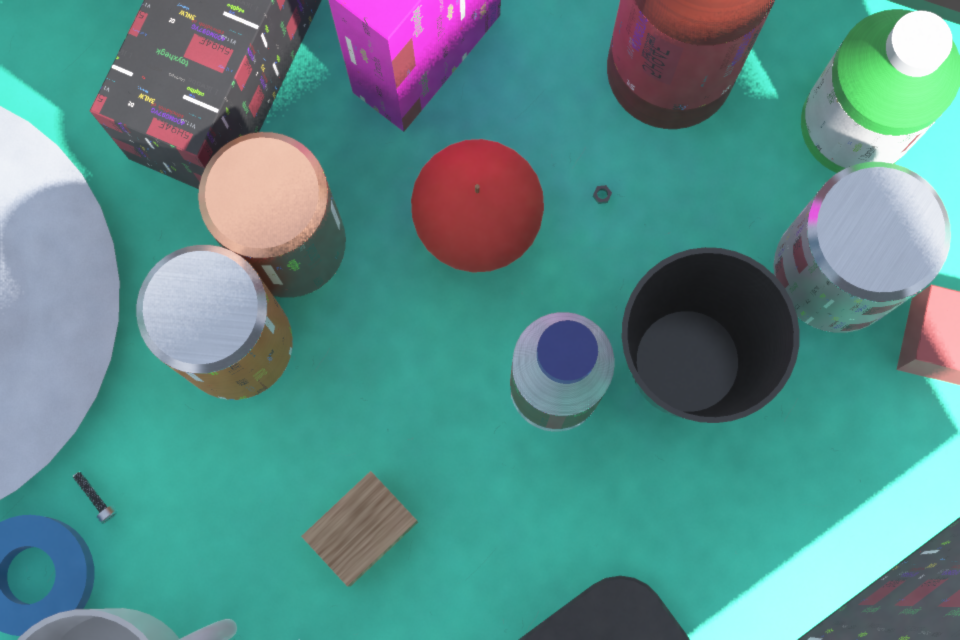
What depth does the camera see the can at column 274, row 212 at (centimeters)?
Answer:
83.8
What depth does the camera see the bolt at column 95, row 499 at (centimeters)?
Answer:
92.8
What depth does the camera see the bottle at column 881, row 89 at (centimeters)?
Answer:
85.1
What depth does the camera see the cup at column 710, row 335 at (centimeters)?
Answer:
94.7
What depth does the camera see point column 487, row 548 at (centimeters)?
Answer:
93.1
What depth does the camera see point column 13, row 290 at (centimeters)?
Answer:
95.2
Tell me how far into the scene point column 15, row 597 sits, measured from the camera. [centimeters]
Answer:
92.6
I want to know how far the bolt at column 95, row 499 is from point column 828, row 151. [centimeters]
Answer:
46.0
